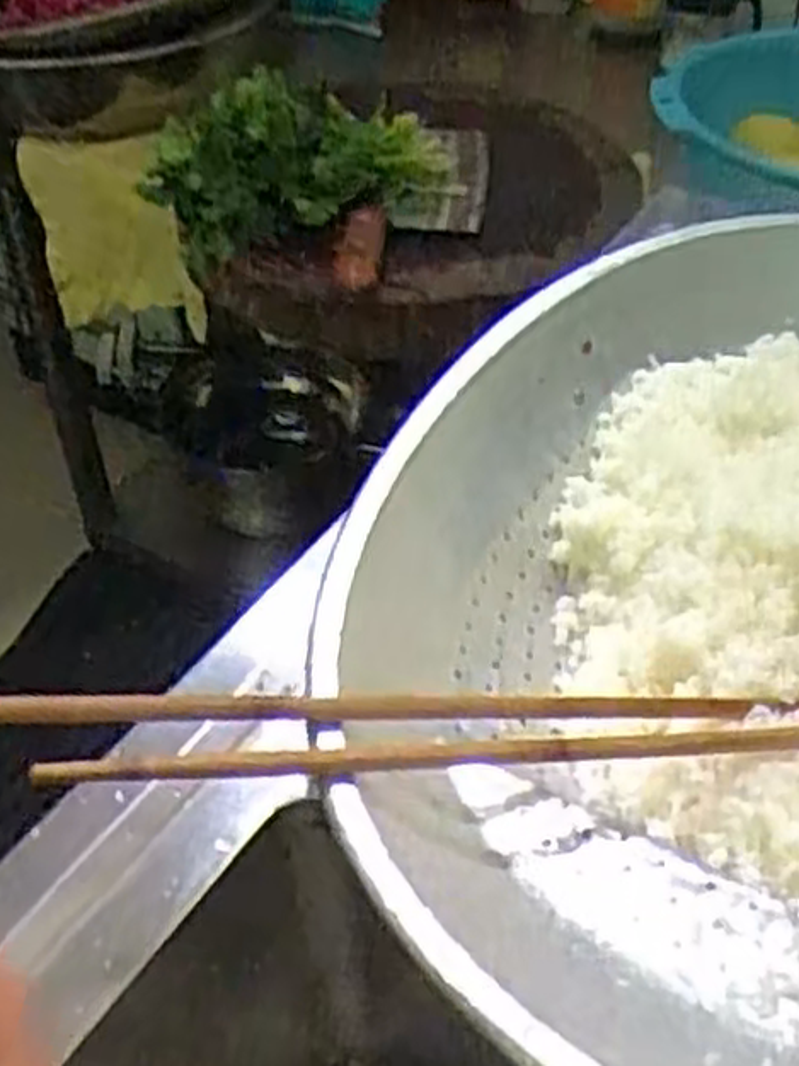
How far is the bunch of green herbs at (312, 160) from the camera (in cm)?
91.3
